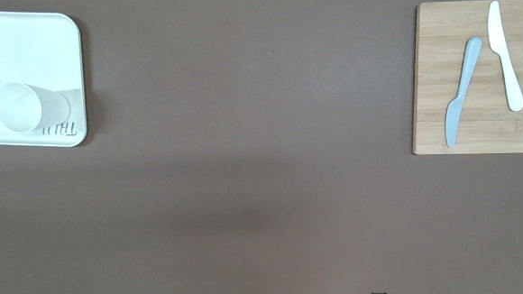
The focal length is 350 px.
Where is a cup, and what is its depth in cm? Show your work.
Position in the image: (29, 107)
Opposite edges: (35, 87), (35, 129)
Span in the image = 129 − 87 = 42 px
True span ≈ 6.4 cm
Distance from the camera = focal length × true span / span in the image = 350 × 6.4 / 42 = 53.3 cm
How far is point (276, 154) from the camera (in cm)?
60.5
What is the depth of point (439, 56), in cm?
55.9
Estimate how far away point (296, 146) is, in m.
0.60
